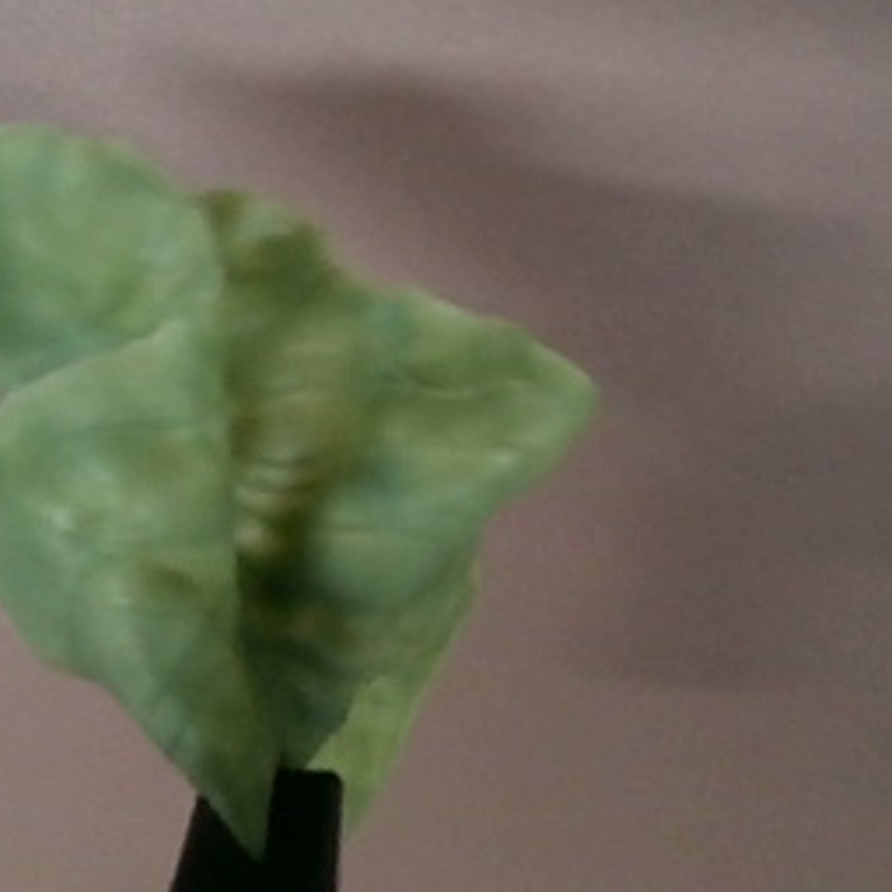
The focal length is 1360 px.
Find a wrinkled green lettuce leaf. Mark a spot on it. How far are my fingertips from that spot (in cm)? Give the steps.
Where the fingertips would meet: pixel (268, 888), depth ≈ 16.4 cm
Wrinkled green lettuce leaf: pixel (246, 456), depth ≈ 14.7 cm
Forward = object depth − fingertip depth = 14.7 − 16.4 = -1.7 cm
Right of the fingertips ≈ -0.1 cm
Down from the fingertips ≈ -5.3 cm
Straight-line distance = √(forward² + right² + down²) = √((-1.7)² + (-0.1)² + (-5.3)²) = 5.6 cm
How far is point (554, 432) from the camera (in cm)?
15.2
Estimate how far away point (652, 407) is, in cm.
27.2
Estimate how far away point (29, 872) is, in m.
0.34
